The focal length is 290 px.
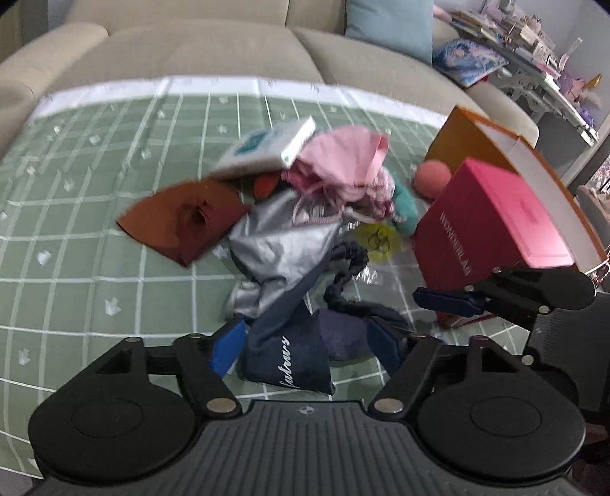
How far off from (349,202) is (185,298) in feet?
0.53

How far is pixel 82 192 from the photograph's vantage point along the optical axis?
0.23 metres

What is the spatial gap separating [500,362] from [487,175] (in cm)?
20.0

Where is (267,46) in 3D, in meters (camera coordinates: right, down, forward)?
(-0.100, -0.537, 0.588)

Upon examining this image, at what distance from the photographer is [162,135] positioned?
30.9 centimetres

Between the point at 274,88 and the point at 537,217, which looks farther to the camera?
the point at 274,88

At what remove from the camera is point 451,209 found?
235 mm

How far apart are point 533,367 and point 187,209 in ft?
0.91

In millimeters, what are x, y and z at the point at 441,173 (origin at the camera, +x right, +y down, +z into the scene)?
(174, -104, 326)

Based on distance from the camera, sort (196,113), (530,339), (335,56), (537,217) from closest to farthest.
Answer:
1. (530,339)
2. (537,217)
3. (196,113)
4. (335,56)

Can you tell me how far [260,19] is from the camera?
814mm

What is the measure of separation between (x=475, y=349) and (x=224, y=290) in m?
0.19

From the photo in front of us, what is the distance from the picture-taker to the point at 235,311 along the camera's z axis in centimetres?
19.6

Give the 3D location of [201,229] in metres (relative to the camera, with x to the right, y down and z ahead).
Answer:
(-0.088, -0.021, 0.228)

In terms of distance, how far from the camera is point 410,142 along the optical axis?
44.7cm

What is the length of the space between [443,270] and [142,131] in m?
0.40

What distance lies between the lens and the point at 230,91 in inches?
16.07

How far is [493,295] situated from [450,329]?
0.11 metres

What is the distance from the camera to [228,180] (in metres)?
0.28

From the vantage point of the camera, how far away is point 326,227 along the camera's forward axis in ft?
0.75

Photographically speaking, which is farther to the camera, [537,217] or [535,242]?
[537,217]

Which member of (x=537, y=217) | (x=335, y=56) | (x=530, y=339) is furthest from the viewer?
(x=335, y=56)
